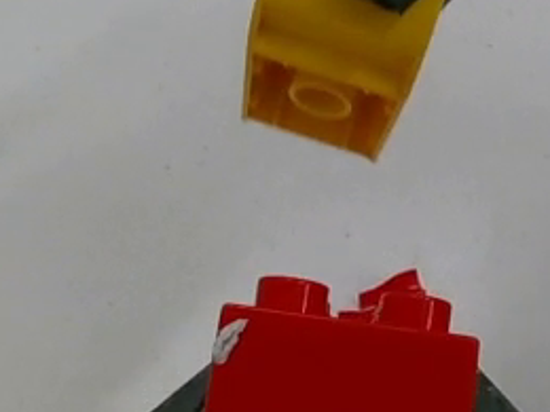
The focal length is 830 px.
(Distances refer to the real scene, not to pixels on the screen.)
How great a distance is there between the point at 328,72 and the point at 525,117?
38.0cm

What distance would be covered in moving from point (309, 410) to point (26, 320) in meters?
0.370

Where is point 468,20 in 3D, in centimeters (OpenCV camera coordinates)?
(13.3, -12.7, 56.7)

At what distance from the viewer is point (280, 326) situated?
0.102 metres

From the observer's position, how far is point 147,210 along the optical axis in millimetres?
484

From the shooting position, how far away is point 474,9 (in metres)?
0.572

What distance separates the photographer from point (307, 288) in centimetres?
10.8

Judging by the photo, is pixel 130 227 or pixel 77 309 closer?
pixel 77 309

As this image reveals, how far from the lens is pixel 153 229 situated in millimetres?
475

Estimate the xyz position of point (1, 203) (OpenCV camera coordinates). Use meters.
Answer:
(-0.155, 0.000, 0.494)

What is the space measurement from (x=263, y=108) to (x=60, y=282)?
0.307m

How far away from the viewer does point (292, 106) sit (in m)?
0.173

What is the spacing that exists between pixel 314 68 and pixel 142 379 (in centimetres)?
29.2

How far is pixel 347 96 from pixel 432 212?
313mm

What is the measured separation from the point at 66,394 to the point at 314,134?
282mm

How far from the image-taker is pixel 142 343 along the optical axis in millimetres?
429

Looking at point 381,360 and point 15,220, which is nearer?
point 381,360

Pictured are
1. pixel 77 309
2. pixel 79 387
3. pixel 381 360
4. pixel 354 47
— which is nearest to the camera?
pixel 381 360

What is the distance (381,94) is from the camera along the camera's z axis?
0.157 m

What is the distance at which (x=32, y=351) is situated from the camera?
43.1cm

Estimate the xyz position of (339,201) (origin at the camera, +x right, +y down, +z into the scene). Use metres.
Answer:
(0.038, -0.002, 0.477)

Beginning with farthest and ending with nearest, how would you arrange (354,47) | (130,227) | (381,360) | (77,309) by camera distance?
(130,227), (77,309), (354,47), (381,360)

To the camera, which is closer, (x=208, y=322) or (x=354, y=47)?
(x=354, y=47)
